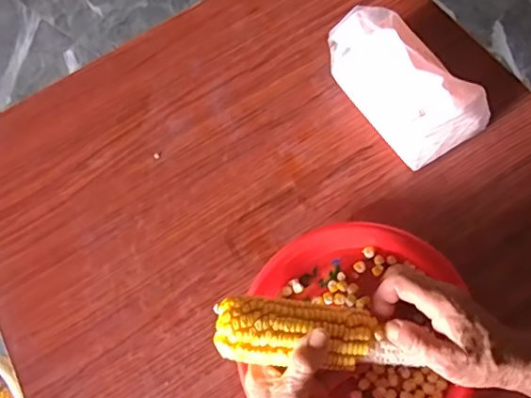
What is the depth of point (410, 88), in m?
0.50
